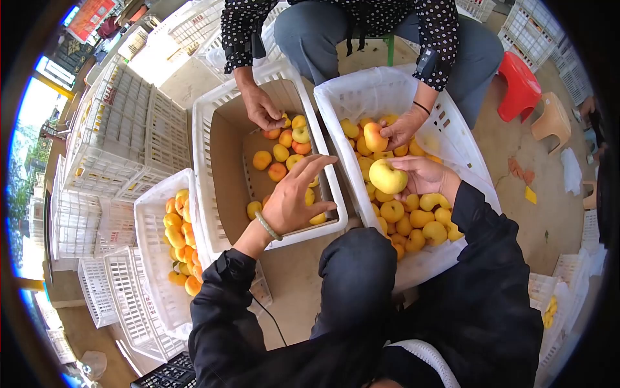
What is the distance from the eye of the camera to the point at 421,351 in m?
0.172

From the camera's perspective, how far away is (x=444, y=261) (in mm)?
330

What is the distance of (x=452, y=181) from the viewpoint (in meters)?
0.284

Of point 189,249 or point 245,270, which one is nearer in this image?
point 245,270

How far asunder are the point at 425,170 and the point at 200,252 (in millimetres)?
562

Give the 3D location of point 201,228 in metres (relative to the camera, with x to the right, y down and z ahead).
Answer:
(-0.283, 0.075, 0.453)

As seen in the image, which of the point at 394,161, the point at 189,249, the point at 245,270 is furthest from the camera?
the point at 189,249

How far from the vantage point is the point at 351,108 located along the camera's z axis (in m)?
0.529

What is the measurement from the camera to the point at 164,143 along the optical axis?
65.7 centimetres

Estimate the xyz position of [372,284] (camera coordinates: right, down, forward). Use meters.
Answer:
(0.087, 0.120, 0.254)

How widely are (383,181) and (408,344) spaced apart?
26.1 centimetres

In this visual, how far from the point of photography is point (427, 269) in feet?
1.126

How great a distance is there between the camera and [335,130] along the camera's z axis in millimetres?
413

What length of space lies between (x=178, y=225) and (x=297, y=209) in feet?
1.555

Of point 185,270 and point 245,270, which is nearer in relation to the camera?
point 245,270

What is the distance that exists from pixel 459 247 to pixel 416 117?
316 mm

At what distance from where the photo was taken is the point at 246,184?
759 mm

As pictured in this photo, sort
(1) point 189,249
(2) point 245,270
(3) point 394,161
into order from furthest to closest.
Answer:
(1) point 189,249
(3) point 394,161
(2) point 245,270

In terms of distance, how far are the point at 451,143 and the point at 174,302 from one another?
3.552 ft

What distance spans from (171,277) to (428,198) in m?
0.904

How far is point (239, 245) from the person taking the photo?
0.944 ft

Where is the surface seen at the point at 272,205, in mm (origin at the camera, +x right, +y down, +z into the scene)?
(-57, 8, 287)
